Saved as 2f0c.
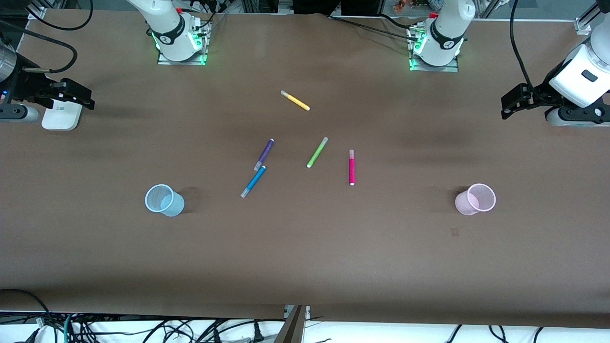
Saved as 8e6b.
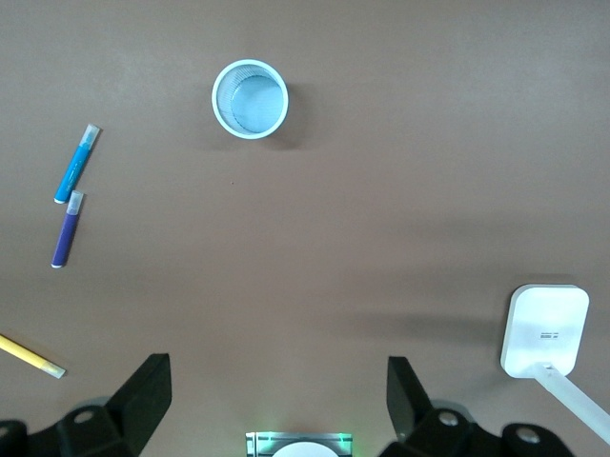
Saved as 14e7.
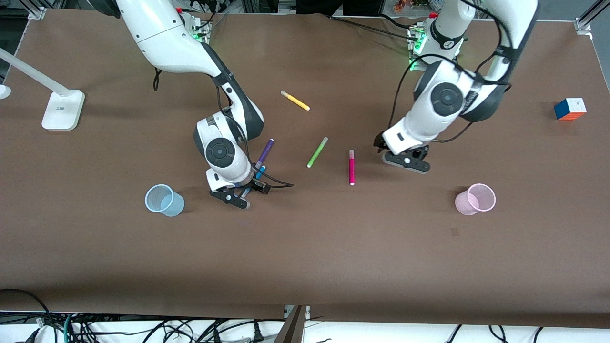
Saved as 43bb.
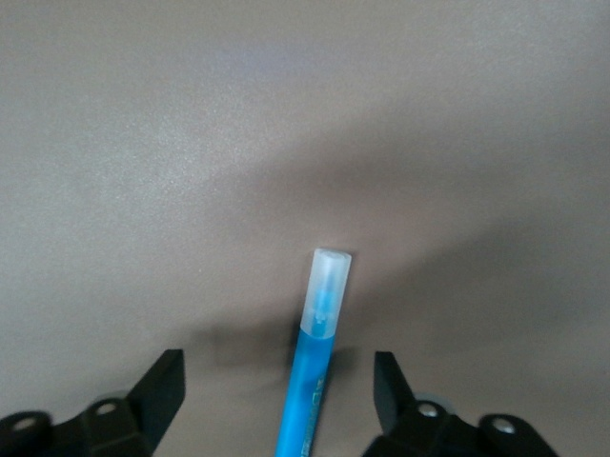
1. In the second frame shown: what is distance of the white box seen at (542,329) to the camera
Approx. 0.600 m.
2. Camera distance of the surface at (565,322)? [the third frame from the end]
Approx. 0.596 m.
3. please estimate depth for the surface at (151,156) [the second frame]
Approx. 0.550 m.
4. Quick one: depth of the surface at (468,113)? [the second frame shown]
Approx. 0.532 m.
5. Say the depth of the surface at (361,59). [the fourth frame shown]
Approx. 0.146 m.
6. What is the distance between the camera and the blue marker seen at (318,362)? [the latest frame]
Approx. 0.156 m.
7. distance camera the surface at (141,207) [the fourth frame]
Approx. 0.159 m.
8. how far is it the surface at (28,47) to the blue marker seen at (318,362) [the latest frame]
Approx. 0.176 m.
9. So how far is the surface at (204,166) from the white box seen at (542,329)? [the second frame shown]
Approx. 0.603 m.
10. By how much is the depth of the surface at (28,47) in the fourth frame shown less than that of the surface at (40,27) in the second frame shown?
0.358 m.
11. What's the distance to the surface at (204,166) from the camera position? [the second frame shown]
Approx. 0.553 m.
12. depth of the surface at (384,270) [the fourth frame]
Approx. 0.161 m.
